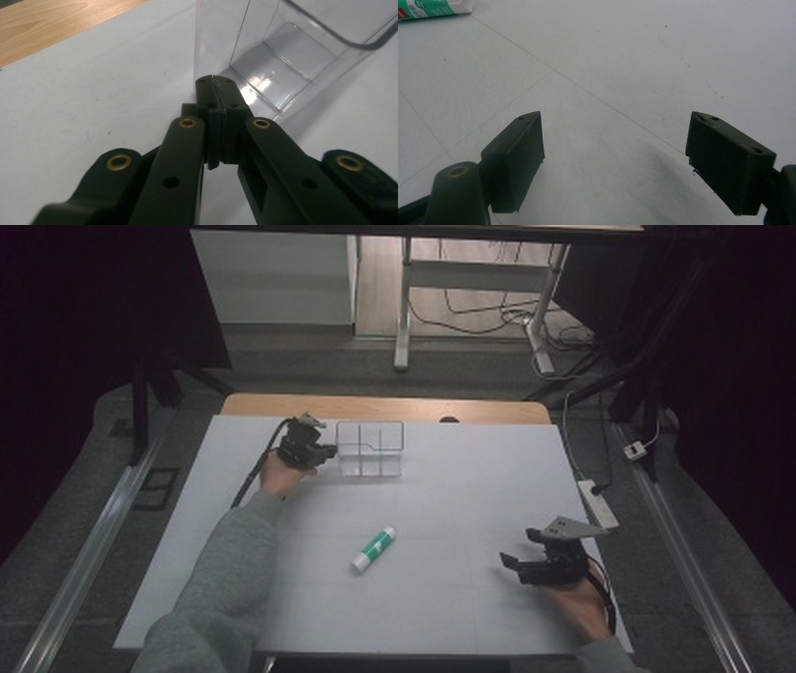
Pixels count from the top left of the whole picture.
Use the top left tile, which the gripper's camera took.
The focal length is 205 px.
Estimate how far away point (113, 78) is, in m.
0.157
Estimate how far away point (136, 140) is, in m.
0.137
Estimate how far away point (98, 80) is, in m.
0.155
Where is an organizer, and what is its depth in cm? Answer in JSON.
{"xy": [281, 51], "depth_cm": 17.5}
